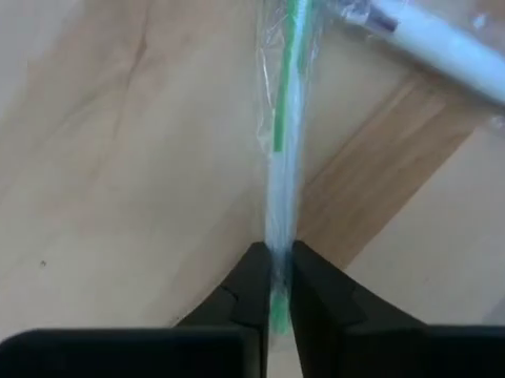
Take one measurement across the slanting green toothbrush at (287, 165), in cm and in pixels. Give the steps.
Real span ≈ 1.1 cm
Opposite edges: (269, 164), (300, 167)
Apparent span = √((300 − 269)² + (167 − 164)²) = 31 px
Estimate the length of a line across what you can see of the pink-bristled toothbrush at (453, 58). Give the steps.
Real span ≈ 1.3 cm
Opposite edges: (446, 73), (468, 33)
Apparent span = √((468 − 446)² + (73 − 33)²) = 46 px
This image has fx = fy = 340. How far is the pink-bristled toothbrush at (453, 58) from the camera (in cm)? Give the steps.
Distance from the camera = focal length × real span ÷ apparent span = 340 × 1.3 ÷ 46 = 9.6 cm
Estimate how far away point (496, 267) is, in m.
0.11
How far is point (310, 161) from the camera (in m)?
0.11
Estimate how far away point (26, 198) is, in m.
0.13
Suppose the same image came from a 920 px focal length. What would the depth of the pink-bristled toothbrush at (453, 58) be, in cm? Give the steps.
Distance from the camera = focal length × real span ÷ apparent span = 920 × 1.3 ÷ 46 = 26.0 cm
